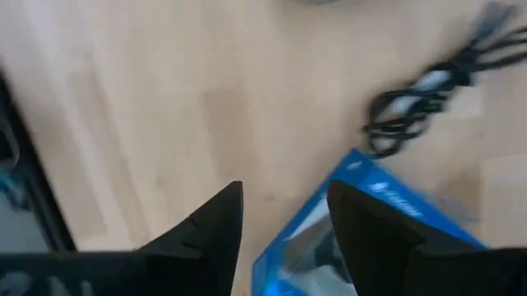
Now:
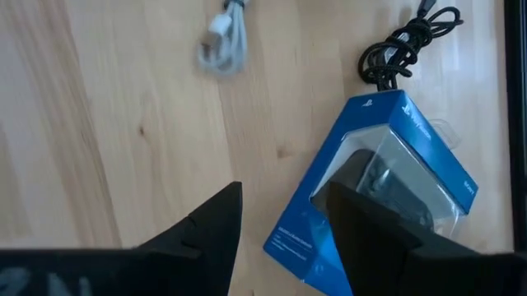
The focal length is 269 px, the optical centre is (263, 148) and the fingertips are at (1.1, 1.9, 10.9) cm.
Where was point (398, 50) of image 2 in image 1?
[416, 101]
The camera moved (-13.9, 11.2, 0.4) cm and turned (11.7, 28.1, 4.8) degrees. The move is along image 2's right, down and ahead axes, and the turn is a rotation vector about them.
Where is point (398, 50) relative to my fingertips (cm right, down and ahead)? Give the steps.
Same point in image 1: (416, 101)
Lens distortion: small
Corrected for the turn = (416, 101) rotated by (-11.7, -28.1, -4.8) degrees = (267, 154)
Parallax in x = 267 - 398 = -131 px
Pixels from centre = 267 - 263 = 4 px
Depth = (focal length * move right - pixels from centre * move ahead) / parallax = (269 * (-13.9) - 4 * 0.4) / (-131) = (-3739.1 - 1.6) / (-131) = -3740.7 / (-131) = 28.6 cm
Right of the camera ~ 14.6 cm
Down from the camera ~ -10.6 cm
From the fingertips = (right, down, depth) - fingertips = (14.6, -10.6, 28.6) - (1.1, 1.9, 10.9) = (13.5, -12.5, 17.7) cm
If I closed now, would that point be between the fingertips? no
